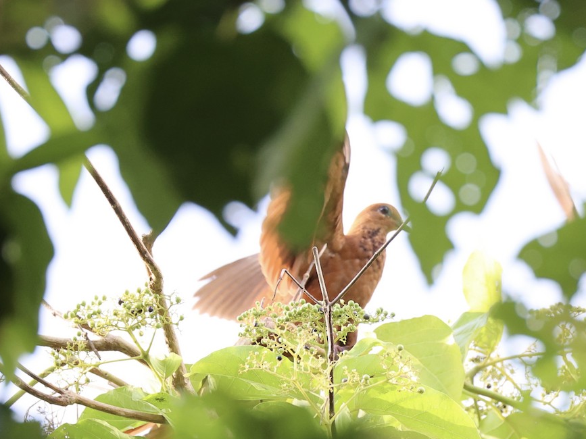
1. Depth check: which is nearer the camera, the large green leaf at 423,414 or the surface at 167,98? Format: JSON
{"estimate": "surface at 167,98"}
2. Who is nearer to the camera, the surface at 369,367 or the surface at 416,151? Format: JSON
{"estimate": "surface at 416,151"}
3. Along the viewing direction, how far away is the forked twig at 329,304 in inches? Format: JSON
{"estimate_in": 37.4}
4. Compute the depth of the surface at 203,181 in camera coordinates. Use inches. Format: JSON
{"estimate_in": 20.7}
